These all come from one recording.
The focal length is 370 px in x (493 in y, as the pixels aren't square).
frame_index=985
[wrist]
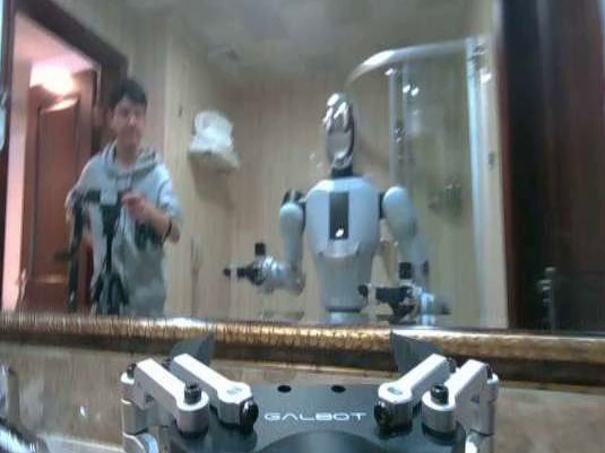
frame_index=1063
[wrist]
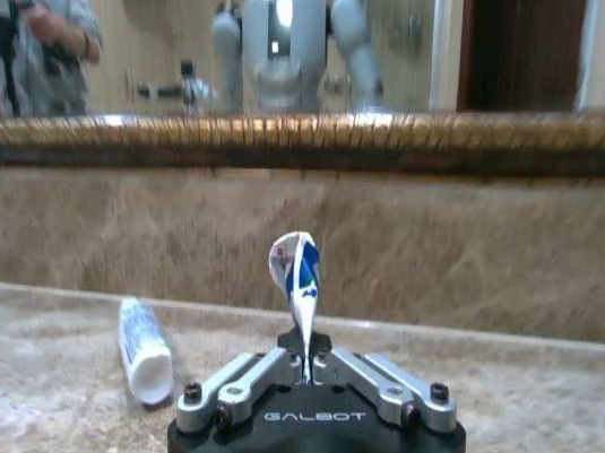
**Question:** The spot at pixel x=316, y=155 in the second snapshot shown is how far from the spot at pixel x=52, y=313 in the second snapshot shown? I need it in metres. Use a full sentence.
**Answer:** The actual distance between the spot at pixel x=52, y=313 in the second snapshot shown and the spot at pixel x=316, y=155 in the second snapshot shown is close to 0.34 metres.

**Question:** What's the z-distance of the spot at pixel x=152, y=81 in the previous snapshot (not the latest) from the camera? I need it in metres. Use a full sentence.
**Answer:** The distance between the camera and the spot at pixel x=152, y=81 in the previous snapshot (not the latest) comes out to 2.09 metres.

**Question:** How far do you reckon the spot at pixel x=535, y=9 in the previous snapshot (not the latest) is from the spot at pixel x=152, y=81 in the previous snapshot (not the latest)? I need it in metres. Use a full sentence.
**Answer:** Going straight from the spot at pixel x=535, y=9 in the previous snapshot (not the latest) to the spot at pixel x=152, y=81 in the previous snapshot (not the latest) covers 1.85 metres.

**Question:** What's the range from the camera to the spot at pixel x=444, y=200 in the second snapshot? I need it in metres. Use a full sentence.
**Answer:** The spot at pixel x=444, y=200 in the second snapshot appears at a camera distance of 0.36 metres.

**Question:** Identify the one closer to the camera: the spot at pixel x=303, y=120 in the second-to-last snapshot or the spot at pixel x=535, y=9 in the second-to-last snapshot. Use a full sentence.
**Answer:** Between the spot at pixel x=303, y=120 in the second-to-last snapshot and the spot at pixel x=535, y=9 in the second-to-last snapshot, the one more in the foreground is the spot at pixel x=535, y=9 in the second-to-last snapshot.

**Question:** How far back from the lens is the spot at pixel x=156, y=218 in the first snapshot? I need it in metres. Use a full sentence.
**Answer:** Along the camera's viewing axis, the spot at pixel x=156, y=218 in the first snapshot is 1.51 metres out.

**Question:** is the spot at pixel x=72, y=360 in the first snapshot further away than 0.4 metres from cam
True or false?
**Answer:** true

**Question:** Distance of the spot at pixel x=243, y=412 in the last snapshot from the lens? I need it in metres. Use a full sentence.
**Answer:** The depth of the spot at pixel x=243, y=412 in the last snapshot is 0.13 metres.

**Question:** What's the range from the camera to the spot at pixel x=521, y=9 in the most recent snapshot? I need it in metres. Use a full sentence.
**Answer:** The distance from the camera to the spot at pixel x=521, y=9 in the most recent snapshot is 1.07 metres.

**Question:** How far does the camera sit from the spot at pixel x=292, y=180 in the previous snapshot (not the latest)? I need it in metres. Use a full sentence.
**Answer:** The distance from the camera to the spot at pixel x=292, y=180 in the previous snapshot (not the latest) is 2.63 metres.

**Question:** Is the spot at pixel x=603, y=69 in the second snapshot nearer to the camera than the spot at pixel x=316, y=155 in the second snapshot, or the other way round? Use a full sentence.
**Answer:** Weighing the spot at pixel x=316, y=155 in the second snapshot against the spot at pixel x=603, y=69 in the second snapshot for camera distance, the nearer is the spot at pixel x=316, y=155 in the second snapshot.

